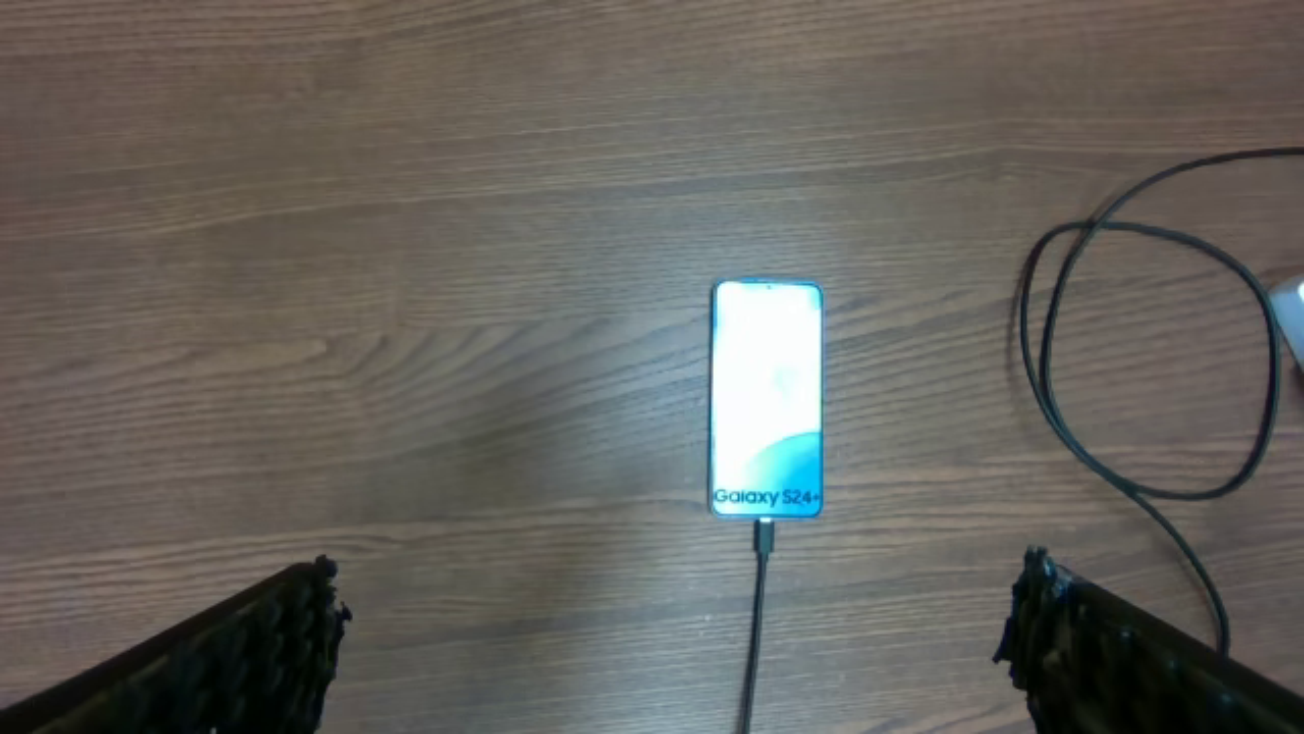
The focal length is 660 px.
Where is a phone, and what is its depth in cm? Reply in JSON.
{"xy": [767, 312], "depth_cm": 44.9}
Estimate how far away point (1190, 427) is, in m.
0.47
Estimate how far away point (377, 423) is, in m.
0.43
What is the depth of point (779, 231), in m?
0.47
